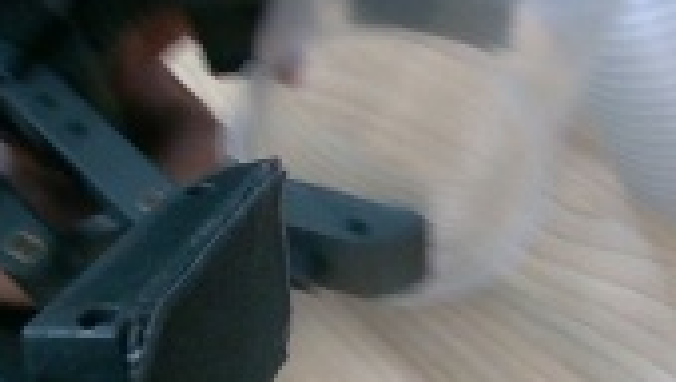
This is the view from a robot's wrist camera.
- What is the distance between the camera and the spot at x=538, y=288?
- About 0.256 metres
- Please report the distance between the lens and the spot at x=93, y=228.
- About 0.166 metres
- For the spot at x=304, y=224 and the spot at x=184, y=9, which is farther from the camera?
- The spot at x=184, y=9
- The spot at x=479, y=340 and the spot at x=666, y=49: which is further from the camera?
- The spot at x=479, y=340
- From where this photo was taken, how far away is the spot at x=244, y=340?
- About 0.093 metres
- how far is it the spot at x=304, y=224 to the spot at x=538, y=288
- About 0.123 metres
